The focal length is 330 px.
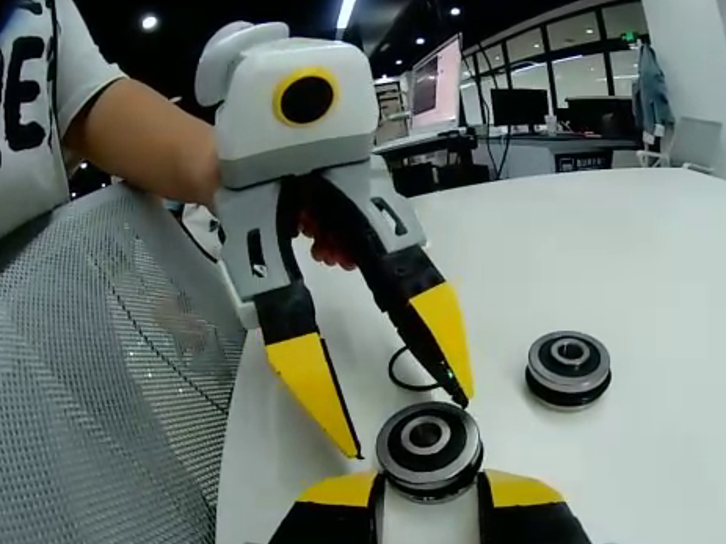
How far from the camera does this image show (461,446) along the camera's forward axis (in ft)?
0.345

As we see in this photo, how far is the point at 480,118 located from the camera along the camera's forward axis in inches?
158.28

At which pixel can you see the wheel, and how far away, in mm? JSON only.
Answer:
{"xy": [430, 452], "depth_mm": 104}

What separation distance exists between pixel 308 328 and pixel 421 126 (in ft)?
2.809

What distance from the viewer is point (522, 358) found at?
0.161 m

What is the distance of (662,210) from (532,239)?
0.821 ft

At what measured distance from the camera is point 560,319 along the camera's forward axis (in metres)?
0.182

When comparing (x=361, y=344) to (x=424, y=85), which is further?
(x=424, y=85)

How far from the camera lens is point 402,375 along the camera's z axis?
0.586 ft

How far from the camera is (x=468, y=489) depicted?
102 mm

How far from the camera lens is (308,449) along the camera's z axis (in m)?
0.145

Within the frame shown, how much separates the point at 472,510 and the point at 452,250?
26.9 cm

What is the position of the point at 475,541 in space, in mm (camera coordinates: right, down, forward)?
(35, 92, 81)

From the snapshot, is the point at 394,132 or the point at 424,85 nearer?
the point at 424,85

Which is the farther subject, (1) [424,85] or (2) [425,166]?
(2) [425,166]

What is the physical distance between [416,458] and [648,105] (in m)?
2.554

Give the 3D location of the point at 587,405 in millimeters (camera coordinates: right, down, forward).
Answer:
(102, 60, 118)

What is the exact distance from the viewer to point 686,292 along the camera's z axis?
16.1 cm
